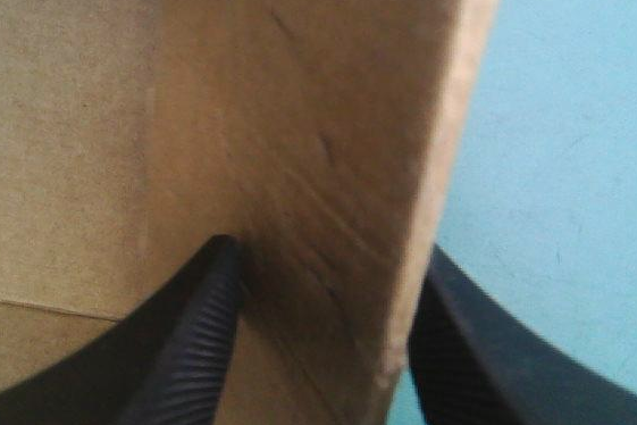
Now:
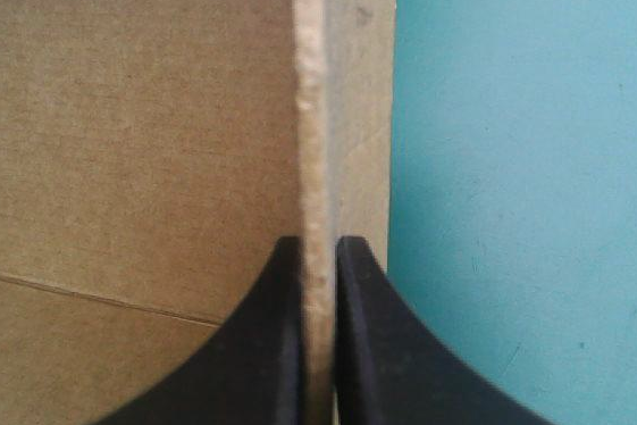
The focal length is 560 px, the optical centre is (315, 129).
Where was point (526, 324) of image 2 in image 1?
[625, 356]
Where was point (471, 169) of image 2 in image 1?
[583, 88]
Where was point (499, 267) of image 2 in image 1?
[598, 261]
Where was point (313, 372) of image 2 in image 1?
moved
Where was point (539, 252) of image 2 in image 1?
out of view
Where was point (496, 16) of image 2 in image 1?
out of view
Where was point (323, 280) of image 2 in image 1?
moved
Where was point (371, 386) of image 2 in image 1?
on the gripper
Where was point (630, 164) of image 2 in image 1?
out of view
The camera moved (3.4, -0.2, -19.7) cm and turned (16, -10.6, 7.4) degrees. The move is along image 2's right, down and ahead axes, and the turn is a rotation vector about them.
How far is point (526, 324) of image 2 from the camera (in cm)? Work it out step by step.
Same point in image 1: (625, 356)
Lens distortion: small
Corrected for the turn = (625, 356) rotated by (-16, 10.6, -7.4) degrees = (906, 556)
Shift in x = 906 - 526 = 380 px
Pixels from centre = 906 - 315 = 591 px
Depth = (focal length · move right - pixels from centre · move ahead) / shift = (560 · 3.4 - 591 · (-19.7)) / 380 = (1904 - (-11642.7)) / 380 = 13546.7 / 380 = 35.6 cm
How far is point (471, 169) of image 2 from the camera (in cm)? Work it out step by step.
Same point in image 1: (583, 88)
Lens distortion: small
Corrected for the turn = (583, 88) rotated by (-16, 10.6, -7.4) degrees = (730, 204)
Shift in x = 730 - 471 = 259 px
Pixels from centre = 730 - 315 = 415 px
Depth = (focal length · move right - pixels from centre · move ahead) / shift = (560 · 3.4 - 415 · (-19.7)) / 259 = (1904 - (-8175.5)) / 259 = 10079.5 / 259 = 38.9 cm
